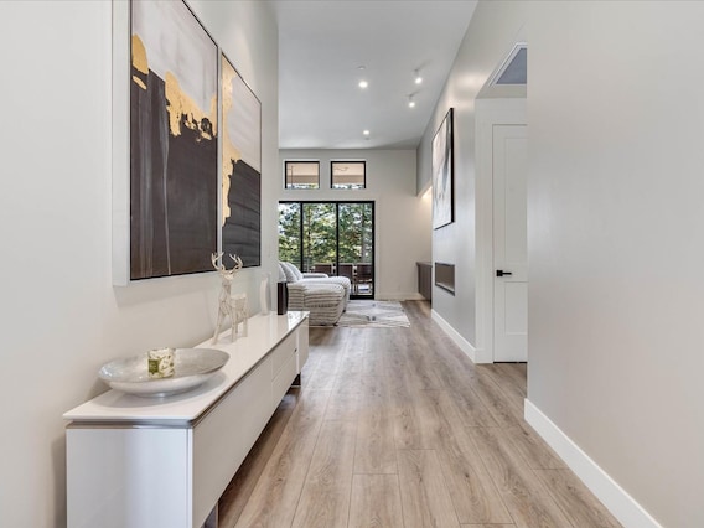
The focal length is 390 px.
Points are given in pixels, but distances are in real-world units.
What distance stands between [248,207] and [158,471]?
1920mm

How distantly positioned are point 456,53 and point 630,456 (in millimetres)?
4239

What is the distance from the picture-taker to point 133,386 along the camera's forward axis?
1.18 m

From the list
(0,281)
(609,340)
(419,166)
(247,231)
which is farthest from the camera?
(419,166)

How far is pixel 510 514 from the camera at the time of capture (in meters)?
1.46

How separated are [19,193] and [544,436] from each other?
243cm

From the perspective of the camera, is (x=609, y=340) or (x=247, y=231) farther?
(x=247, y=231)

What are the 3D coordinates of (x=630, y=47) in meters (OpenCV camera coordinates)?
(1.00, -0.78, 1.38)

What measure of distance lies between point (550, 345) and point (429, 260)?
6468 mm

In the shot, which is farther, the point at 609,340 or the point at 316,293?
the point at 316,293

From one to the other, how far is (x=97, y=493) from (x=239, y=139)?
208cm

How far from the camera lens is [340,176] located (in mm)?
8683

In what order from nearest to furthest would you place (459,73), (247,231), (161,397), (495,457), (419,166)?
(161,397) → (495,457) → (247,231) → (459,73) → (419,166)

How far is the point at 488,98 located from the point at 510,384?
8.17 ft

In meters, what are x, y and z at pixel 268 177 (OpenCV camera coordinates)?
(-0.71, -0.73, 3.34)

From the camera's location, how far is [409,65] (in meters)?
4.67

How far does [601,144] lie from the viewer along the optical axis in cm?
156

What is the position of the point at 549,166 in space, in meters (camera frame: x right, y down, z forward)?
(1.05, -0.52, 2.04)

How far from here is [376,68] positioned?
188 inches

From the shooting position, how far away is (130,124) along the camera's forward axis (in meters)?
1.42

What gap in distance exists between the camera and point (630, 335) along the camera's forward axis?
1.39 metres

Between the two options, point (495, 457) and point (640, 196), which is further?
point (495, 457)

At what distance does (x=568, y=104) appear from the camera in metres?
1.85
